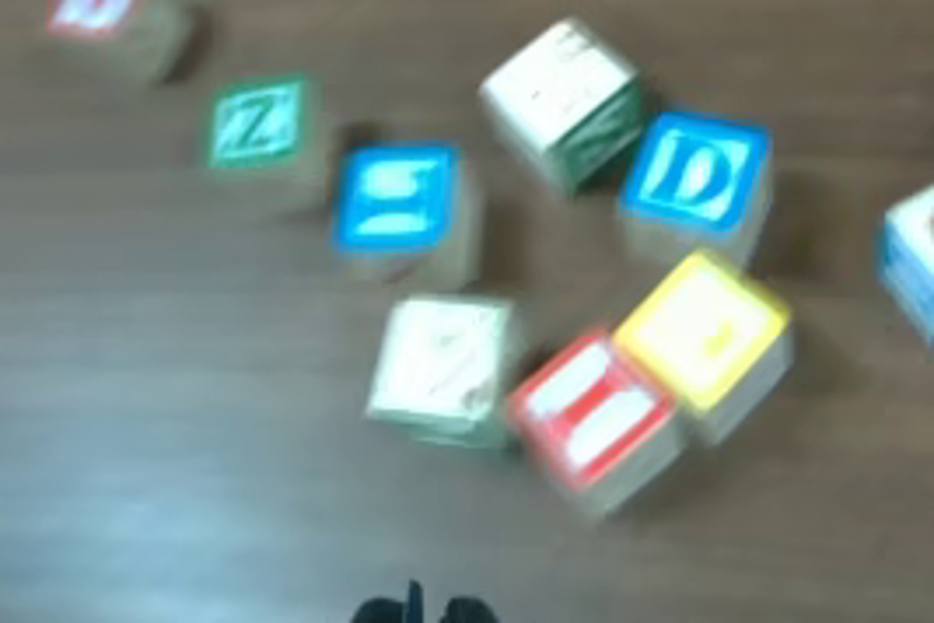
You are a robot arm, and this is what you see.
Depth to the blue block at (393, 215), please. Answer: 12.2 inches
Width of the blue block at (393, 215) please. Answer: 1.3 inches
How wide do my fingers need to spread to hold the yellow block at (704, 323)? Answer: 1.1 inches
